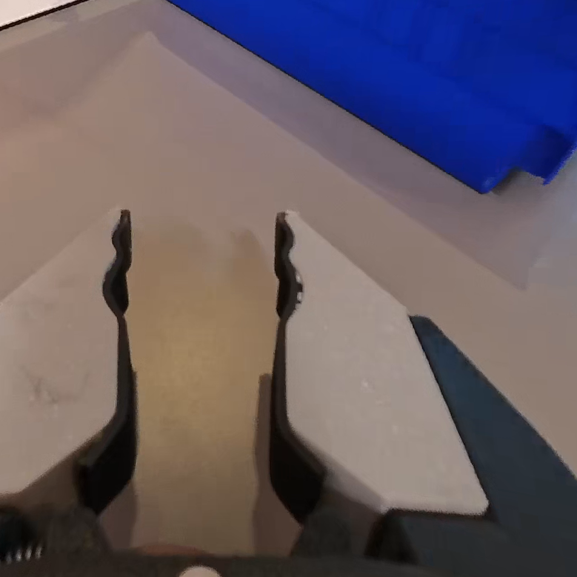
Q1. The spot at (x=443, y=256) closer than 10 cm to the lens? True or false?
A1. false

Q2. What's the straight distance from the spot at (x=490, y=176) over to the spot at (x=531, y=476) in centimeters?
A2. 20.6 cm

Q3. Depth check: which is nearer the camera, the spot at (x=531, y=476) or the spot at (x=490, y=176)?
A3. the spot at (x=531, y=476)

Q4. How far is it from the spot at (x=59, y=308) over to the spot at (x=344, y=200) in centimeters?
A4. 18.1 cm

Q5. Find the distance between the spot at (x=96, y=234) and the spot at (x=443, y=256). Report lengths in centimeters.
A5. 17.1 cm

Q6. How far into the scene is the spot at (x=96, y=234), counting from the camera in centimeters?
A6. 11.1 cm

